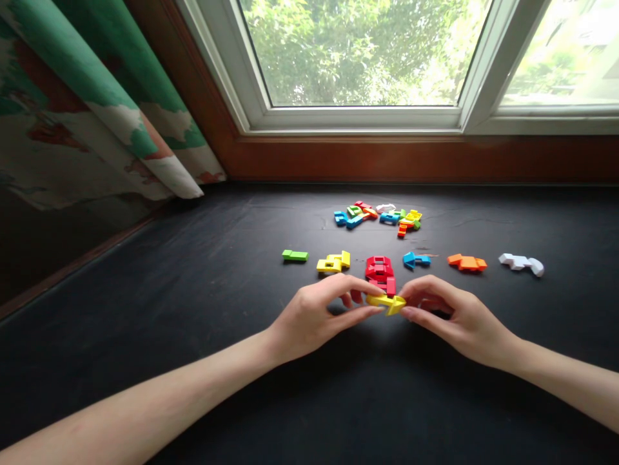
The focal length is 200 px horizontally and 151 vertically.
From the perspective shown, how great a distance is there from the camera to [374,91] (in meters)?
3.21

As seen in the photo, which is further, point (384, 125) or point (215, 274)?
point (384, 125)

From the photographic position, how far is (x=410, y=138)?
0.44m

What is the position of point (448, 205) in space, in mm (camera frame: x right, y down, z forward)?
(320, -84, 407)

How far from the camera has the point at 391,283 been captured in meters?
0.25

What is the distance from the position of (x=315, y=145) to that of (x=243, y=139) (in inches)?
7.15

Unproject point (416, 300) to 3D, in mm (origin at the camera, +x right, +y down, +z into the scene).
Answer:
(124, 107, 214)

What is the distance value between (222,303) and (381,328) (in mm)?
210

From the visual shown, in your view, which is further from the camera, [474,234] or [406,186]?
[406,186]

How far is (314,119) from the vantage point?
0.51 m

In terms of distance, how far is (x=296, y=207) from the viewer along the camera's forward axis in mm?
481

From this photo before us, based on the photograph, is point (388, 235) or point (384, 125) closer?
point (388, 235)

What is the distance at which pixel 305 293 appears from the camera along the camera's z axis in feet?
0.66

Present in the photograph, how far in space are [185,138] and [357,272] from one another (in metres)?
0.52

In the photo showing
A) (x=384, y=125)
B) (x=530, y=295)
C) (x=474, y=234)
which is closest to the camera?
(x=530, y=295)

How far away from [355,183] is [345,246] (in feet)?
1.07

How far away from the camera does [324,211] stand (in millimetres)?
453

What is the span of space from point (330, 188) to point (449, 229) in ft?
1.10

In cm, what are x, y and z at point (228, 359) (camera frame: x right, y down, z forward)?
(-7.0, 15.2, 20.4)

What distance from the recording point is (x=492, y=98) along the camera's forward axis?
0.32 metres

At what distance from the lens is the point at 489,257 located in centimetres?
26.9

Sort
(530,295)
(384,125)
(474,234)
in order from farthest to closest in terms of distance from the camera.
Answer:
(384,125) > (474,234) > (530,295)

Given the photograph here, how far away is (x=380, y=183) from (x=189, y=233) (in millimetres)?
479
